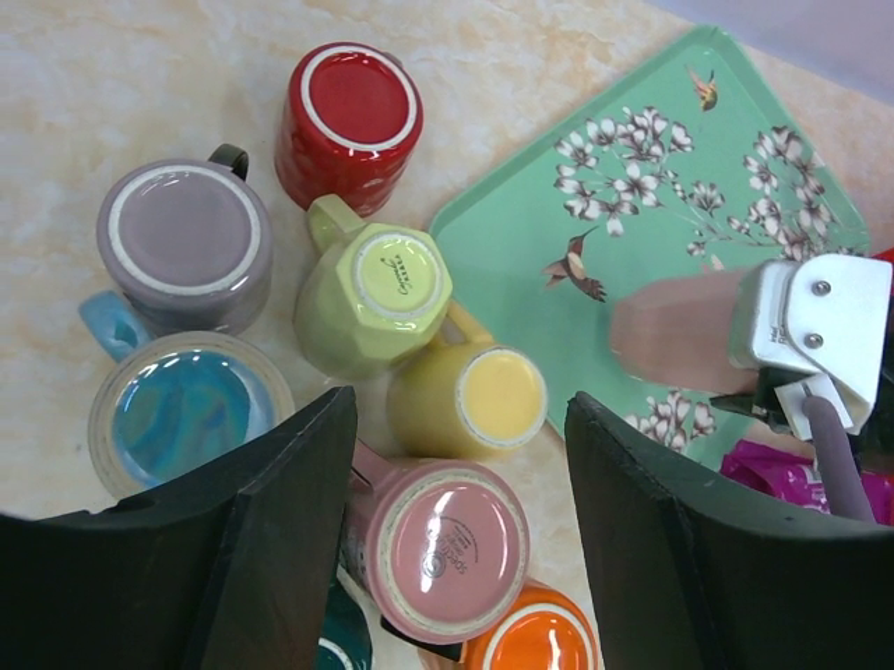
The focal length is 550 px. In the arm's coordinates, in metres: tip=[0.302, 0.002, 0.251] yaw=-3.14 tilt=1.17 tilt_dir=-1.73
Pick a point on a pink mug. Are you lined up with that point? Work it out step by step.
Pink mug: at (436, 543)
Going straight down, the gripper lands at: (335, 453)
Error right in the image ≈ 0.035 m
Error up in the image ≈ -0.048 m
Image right, in the arm's axes = (cos(yaw), sin(yaw)) = (cos(-3.14), sin(-3.14)) = (-1.000, -0.002)
Image up, in the arm's axes = (-sin(yaw), cos(yaw)) = (0.002, -1.000)
Move = error right × image right + error up × image up = 0.035 × (-1.000, -0.002) + (-0.048) × (0.002, -1.000) = (-0.035, 0.048) m
New position = tip + move = (0.302, 0.002) + (-0.035, 0.048) = (0.267, 0.050) m
Length of the move = √((-0.035)² + 0.048²) = 0.059 m
Lined up (within 0.02 m)? 0.059 ≥ 0.02, so no
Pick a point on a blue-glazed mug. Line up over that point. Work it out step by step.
Blue-glazed mug: at (185, 398)
Going straight down, the gripper lands at: (335, 453)
Error right in the image ≈ -0.082 m
Error up in the image ≈ 0.015 m
Image right, in the arm's axes = (cos(yaw), sin(yaw)) = (cos(-3.14), sin(-3.14)) = (-1.000, -0.002)
Image up, in the arm's axes = (-sin(yaw), cos(yaw)) = (0.002, -1.000)
Move = error right × image right + error up × image up = -0.082 × (-1.000, -0.002) + 0.015 × (0.002, -1.000) = (0.082, -0.015) m
New position = tip + move = (0.302, 0.002) + (0.082, -0.015) = (0.384, -0.013) m
Length of the move = √(0.082² + (-0.015)²) = 0.083 m
Lined up to begin with (within 0.02 m)? 0.083 ≥ 0.02, so no
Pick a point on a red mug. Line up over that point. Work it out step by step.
Red mug: at (352, 115)
Going straight down, the gripper lands at: (335, 453)
Error right in the image ≈ -0.015 m (measured in the arm's xy plane; from this camera angle, the point appears right of the landing spot)
Error up in the image ≈ 0.190 m
Image right, in the arm's axes = (cos(yaw), sin(yaw)) = (cos(-3.14), sin(-3.14)) = (-1.000, -0.002)
Image up, in the arm's axes = (-sin(yaw), cos(yaw)) = (0.002, -1.000)
Move = error right × image right + error up × image up = -0.015 × (-1.000, -0.002) + 0.190 × (0.002, -1.000) = (0.015, -0.190) m
New position = tip + move = (0.302, 0.002) + (0.015, -0.190) = (0.317, -0.188) m
Length of the move = √(0.015² + (-0.190)²) = 0.191 m
Lined up to begin with (within 0.02 m)? 0.191 ≥ 0.02, so no
